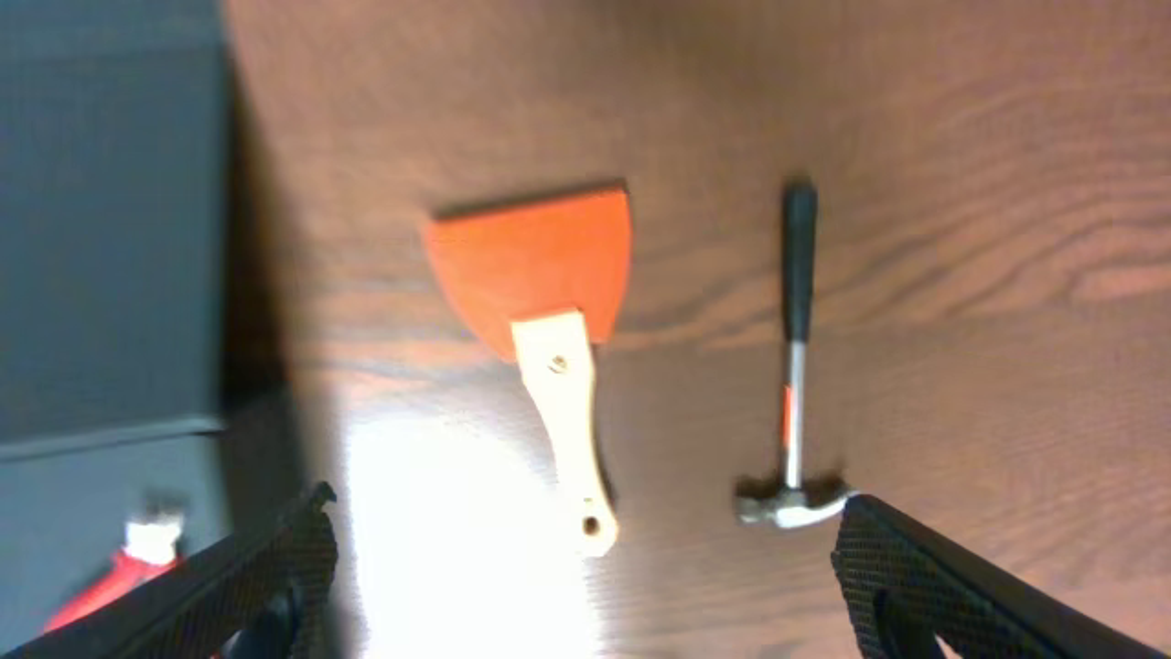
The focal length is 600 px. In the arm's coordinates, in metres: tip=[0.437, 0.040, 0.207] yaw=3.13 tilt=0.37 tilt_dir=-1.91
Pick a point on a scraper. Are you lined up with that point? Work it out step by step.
Scraper: pixel (547, 313)
Spot straight below the gripper: (532, 362)
Gap right in the picture ≈ 0.008 m
Gap up in the picture ≈ 0.025 m
Picture right, in the arm's axes = (cos(yaw), sin(yaw)) = (cos(3.13), sin(3.13)) = (-1.000, 0.012)
Picture up, in the arm's axes = (-sin(yaw), cos(yaw)) = (-0.012, -1.000)
Move = gap right × picture right + gap up × picture up = 0.008 × (-1.000, 0.012) + 0.025 × (-0.012, -1.000) = (-0.008, -0.025) m
New position = tip + move = (0.437, 0.040) + (-0.008, -0.025) = (0.429, 0.015) m
Distance to move = √((-0.008)² + (-0.025)²) = 0.026 m
Lined up (within 0.02 m)? 0.026 ≥ 0.02, so no
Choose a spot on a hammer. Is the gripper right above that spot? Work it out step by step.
Hammer: pixel (794, 367)
Spot straight below the gripper: (532, 362)
Gap right in the picture ≈ 0.139 m
Gap up in the picture ≈ -0.004 m
Picture right, in the arm's axes = (cos(yaw), sin(yaw)) = (cos(3.13), sin(3.13)) = (-1.000, 0.012)
Picture up, in the arm's axes = (-sin(yaw), cos(yaw)) = (-0.012, -1.000)
Move = gap right × picture right + gap up × picture up = 0.139 × (-1.000, 0.012) + (-0.004) × (-0.012, -1.000) = (-0.139, 0.006) m
New position = tip + move = (0.437, 0.040) + (-0.139, 0.006) = (0.298, 0.046) m
Distance to move = √((-0.139)² + 0.006²) = 0.139 m
Lined up (within 0.02 m)? 0.139 ≥ 0.02, so no
